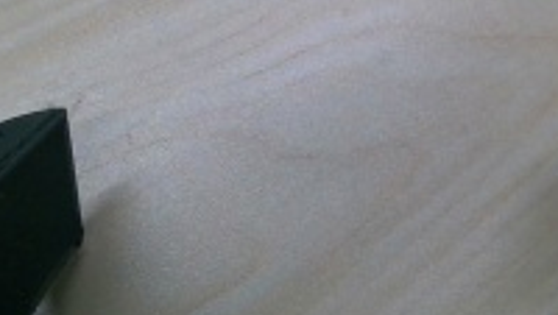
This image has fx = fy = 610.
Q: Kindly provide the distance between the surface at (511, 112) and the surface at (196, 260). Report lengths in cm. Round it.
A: 6 cm
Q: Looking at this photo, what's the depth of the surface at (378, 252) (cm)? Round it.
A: 11 cm
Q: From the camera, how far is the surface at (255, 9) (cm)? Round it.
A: 12 cm
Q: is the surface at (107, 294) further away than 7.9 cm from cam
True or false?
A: true
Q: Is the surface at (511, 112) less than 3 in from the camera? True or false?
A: false
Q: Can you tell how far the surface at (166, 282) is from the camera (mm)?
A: 107 mm
